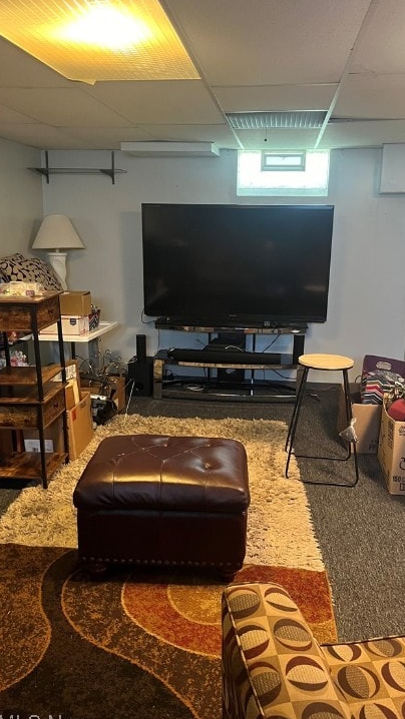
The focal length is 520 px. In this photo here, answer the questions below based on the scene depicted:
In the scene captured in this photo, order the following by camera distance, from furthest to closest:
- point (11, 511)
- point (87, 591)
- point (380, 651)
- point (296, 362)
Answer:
point (296, 362) → point (11, 511) → point (87, 591) → point (380, 651)

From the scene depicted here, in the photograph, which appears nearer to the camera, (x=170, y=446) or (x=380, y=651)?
(x=380, y=651)

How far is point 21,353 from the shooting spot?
3.34 meters

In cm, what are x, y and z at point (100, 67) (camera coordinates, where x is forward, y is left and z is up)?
(212, 41, 118)

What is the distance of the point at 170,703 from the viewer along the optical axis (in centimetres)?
159

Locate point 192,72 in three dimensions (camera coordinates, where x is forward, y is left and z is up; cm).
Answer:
(222, 4, 121)

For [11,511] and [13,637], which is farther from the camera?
[11,511]

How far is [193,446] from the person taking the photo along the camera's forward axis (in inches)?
94.5

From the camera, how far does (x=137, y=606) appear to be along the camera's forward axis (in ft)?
6.57

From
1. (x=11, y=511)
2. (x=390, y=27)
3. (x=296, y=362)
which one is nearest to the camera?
(x=390, y=27)

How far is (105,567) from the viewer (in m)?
2.12

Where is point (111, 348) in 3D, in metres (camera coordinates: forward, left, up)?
(4.98, 0.86, 0.10)

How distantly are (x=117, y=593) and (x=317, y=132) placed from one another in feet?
10.4

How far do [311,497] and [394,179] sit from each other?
9.08ft

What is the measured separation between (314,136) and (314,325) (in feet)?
5.39

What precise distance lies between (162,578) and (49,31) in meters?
2.07

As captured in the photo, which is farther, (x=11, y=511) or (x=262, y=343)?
(x=262, y=343)

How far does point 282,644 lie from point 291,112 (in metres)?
2.90

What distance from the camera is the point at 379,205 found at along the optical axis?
14.6ft

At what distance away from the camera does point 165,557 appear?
2104 millimetres

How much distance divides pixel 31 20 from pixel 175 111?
1.44 m

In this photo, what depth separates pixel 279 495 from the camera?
110 inches

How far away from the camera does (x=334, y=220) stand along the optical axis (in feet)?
14.8
